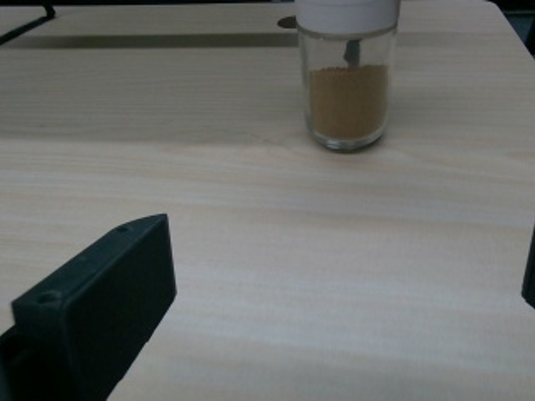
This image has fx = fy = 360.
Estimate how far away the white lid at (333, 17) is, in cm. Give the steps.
Physical size ≈ 5.4 cm
Edge pixels: (296, 17), (397, 17)
Size in pixels = 397 - 296 = 101 px
Depth = focal length · physical size / size in pixels = 360 · 5.4 / 101 = 19.2 cm
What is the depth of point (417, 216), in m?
0.193
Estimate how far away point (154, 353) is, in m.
0.147
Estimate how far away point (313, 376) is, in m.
0.138
